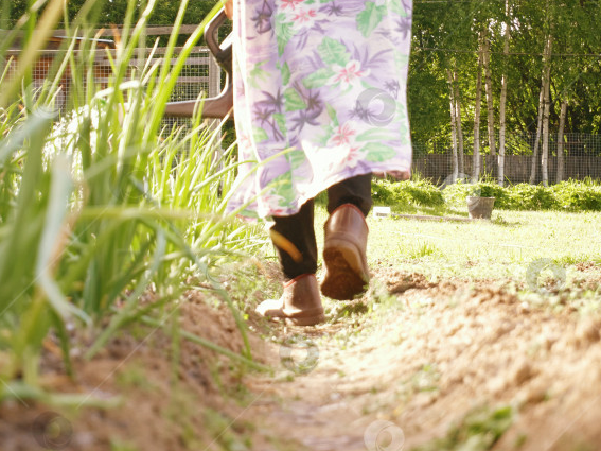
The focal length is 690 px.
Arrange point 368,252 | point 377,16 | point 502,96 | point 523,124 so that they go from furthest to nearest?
point 523,124 → point 502,96 → point 368,252 → point 377,16

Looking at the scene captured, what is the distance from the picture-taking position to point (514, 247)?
4.10 m

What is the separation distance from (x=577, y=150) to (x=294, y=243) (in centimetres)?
1946

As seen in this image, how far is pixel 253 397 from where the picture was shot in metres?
1.15

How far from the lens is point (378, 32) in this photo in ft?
6.08

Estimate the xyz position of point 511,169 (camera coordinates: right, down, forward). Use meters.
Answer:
(6.32, -1.69, 21.04)

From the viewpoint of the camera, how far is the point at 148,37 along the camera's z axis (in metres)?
8.18

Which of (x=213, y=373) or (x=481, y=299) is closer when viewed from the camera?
(x=213, y=373)

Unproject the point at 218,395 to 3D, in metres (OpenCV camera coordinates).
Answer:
(-0.12, 0.25, 1.05)

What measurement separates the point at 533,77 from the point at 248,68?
20.1 meters

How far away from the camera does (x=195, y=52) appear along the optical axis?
24.6 feet

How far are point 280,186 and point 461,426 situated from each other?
46.0 inches

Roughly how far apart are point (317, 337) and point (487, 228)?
4.92 metres

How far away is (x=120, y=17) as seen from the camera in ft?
58.8

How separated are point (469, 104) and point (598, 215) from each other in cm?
1380

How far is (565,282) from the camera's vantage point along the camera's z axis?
86.1 inches

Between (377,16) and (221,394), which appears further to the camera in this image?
(377,16)

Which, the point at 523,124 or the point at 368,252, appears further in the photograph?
the point at 523,124

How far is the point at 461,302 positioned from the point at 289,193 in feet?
2.14

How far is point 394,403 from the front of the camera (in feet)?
3.35

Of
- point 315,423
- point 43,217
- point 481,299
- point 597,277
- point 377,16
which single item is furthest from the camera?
point 597,277

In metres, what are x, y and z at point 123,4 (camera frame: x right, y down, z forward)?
(-4.68, -5.83, 18.04)

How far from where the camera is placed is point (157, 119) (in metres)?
1.25
